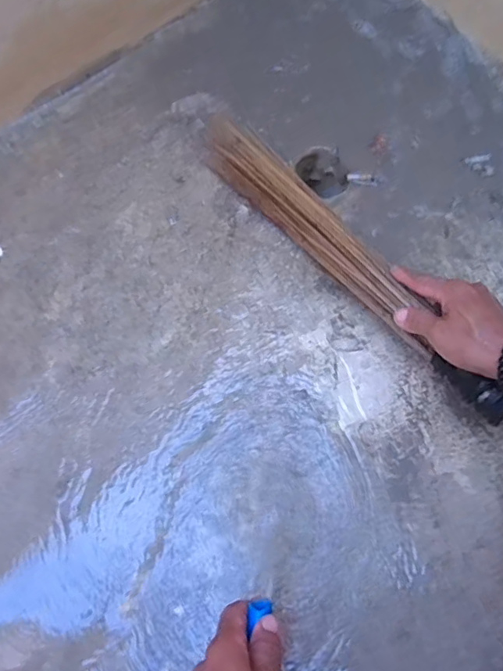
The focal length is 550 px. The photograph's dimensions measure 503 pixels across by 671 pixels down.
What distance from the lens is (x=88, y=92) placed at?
696 mm

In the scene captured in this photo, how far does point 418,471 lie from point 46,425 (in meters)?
0.374

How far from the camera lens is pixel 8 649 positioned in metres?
0.494

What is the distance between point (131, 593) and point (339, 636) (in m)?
0.192

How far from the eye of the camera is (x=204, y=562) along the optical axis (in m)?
0.508

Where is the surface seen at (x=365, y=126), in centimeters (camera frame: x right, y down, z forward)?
(13.5, -24.7, 65.4)

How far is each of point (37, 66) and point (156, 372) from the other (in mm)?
375

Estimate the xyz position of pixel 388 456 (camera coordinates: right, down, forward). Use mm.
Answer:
(135, 120, 534)

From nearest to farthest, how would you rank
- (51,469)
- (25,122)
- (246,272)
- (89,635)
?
1. (89,635)
2. (51,469)
3. (246,272)
4. (25,122)

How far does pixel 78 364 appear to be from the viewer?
0.583 meters

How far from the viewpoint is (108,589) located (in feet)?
1.652

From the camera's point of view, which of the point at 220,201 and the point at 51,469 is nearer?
the point at 51,469

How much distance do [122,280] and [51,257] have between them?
0.292 feet

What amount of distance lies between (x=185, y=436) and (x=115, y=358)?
0.115 meters

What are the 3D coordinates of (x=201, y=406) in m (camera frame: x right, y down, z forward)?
(-0.050, 0.073, 0.560)

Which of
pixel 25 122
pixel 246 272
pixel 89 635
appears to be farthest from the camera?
pixel 25 122

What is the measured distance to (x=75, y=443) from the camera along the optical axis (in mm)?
553

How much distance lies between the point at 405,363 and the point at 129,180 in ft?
1.251

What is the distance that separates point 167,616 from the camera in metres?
0.494

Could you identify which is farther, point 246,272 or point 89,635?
point 246,272

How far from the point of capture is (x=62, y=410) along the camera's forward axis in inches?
22.29

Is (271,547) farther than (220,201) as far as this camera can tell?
No

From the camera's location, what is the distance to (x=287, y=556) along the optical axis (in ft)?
1.660
